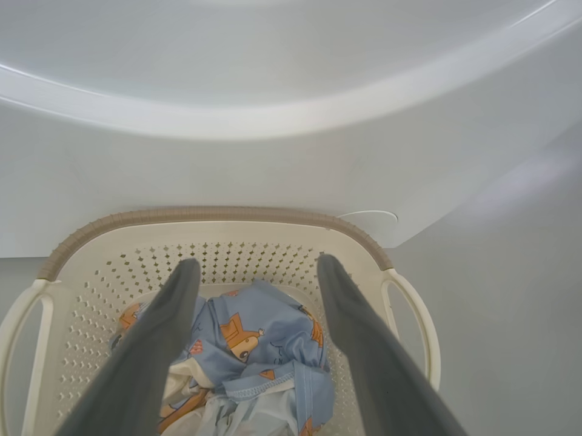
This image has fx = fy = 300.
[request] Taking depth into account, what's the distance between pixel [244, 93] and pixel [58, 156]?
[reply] 12.9 cm
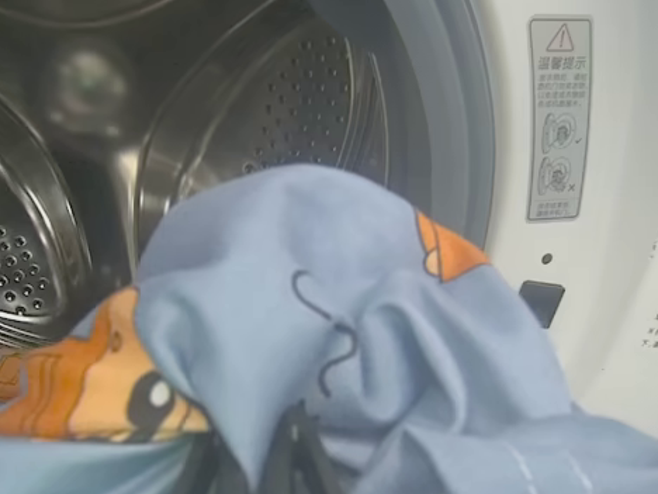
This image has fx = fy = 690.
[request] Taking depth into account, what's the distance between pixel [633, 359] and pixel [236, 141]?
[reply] 36.6 cm
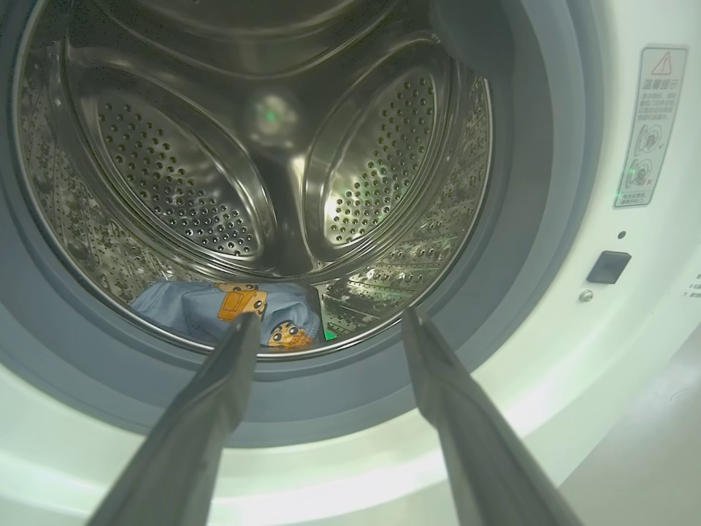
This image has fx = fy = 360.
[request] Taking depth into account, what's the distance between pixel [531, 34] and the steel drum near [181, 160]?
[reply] 43.5 cm
